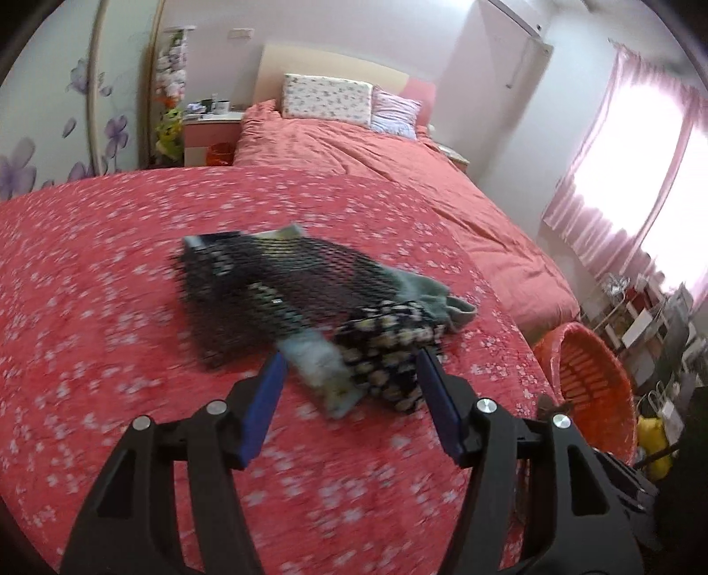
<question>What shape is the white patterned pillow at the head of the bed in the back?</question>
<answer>It is roughly rectangular.</answer>
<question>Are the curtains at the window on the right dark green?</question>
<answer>No, the curtains at the window are pale pink.</answer>
<question>I want to know how far the dark floral cloth seen at (390, 354) is from the spot at (176, 373). No need to be exact.</question>
<answer>129 mm</answer>
<question>From where this photo was taken, how far away is the dark floral cloth seen at (390, 354)? No need to be exact.</question>
<answer>143 mm</answer>
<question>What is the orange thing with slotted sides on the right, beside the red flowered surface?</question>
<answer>It is an orange plastic basket.</answer>
<question>Less than 200 mm between the lens and the spot seen at (328, 376)? Write 1 for yes and 0 for no.</question>
<answer>1</answer>
<question>Can you estimate how far the spot seen at (328, 376) is from the spot seen at (438, 301)? No need to be exact.</question>
<answer>116 mm</answer>
